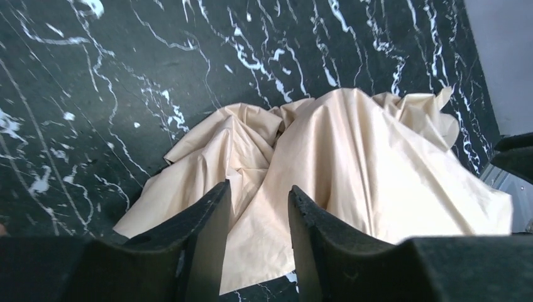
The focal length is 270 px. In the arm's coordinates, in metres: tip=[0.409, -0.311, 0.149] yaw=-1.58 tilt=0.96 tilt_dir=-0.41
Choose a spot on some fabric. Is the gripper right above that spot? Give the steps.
Fabric: at (350, 145)
Where the gripper would land: (210, 173)
Gap right in the picture ≈ 0.094 m
Gap up in the picture ≈ 0.023 m
Picture right, in the arm's axes = (cos(yaw), sin(yaw)) = (cos(-1.58), sin(-1.58)) = (-0.009, -1.000)
Picture up, in the arm's axes = (-sin(yaw), cos(yaw)) = (1.000, -0.009)
Move = gap right × picture right + gap up × picture up = 0.094 × (-0.009, -1.000) + 0.023 × (1.000, -0.009) = (0.022, -0.094) m
Goal = tip + move = (0.409, -0.311) + (0.022, -0.094) = (0.431, -0.405) m
Distance to move = √(0.022² + (-0.094)²) = 0.097 m
Lined up (within 0.02 m)? 0.097 ≥ 0.02, so no
